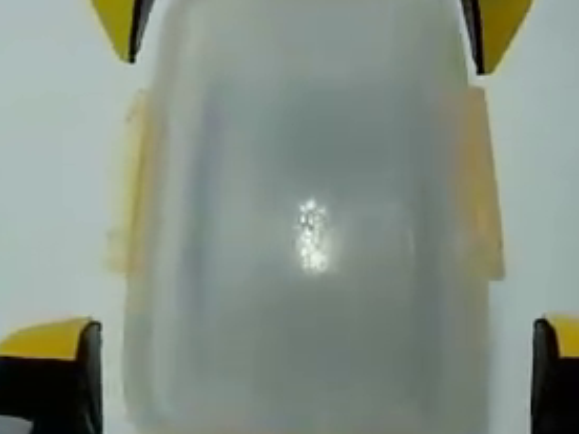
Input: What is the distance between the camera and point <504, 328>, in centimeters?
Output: 18.4 cm
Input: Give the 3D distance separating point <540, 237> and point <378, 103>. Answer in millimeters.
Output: 104 mm
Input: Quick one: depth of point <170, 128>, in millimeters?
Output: 216 mm
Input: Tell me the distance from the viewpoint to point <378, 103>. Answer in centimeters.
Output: 20.9 cm
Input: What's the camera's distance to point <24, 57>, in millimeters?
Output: 236 mm
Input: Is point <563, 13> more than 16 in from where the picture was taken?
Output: No
